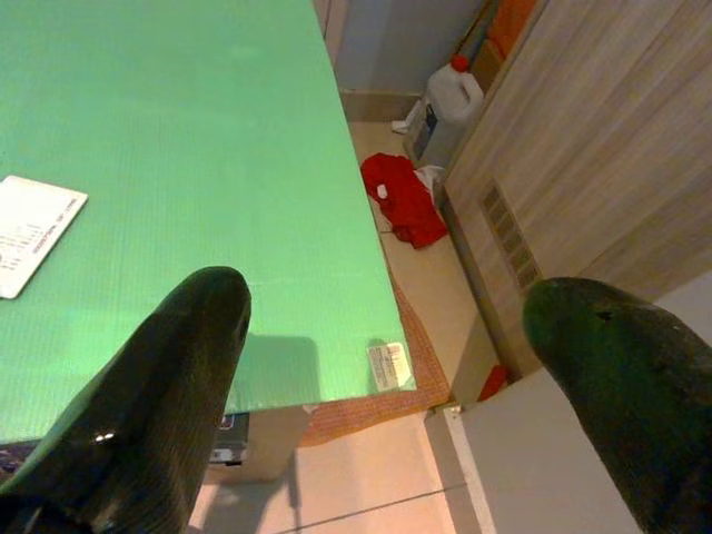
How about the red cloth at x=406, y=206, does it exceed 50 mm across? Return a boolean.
True

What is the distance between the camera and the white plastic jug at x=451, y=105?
935 mm.

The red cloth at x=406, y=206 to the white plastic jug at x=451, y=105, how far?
229 mm.

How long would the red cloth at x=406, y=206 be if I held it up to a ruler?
243 mm.

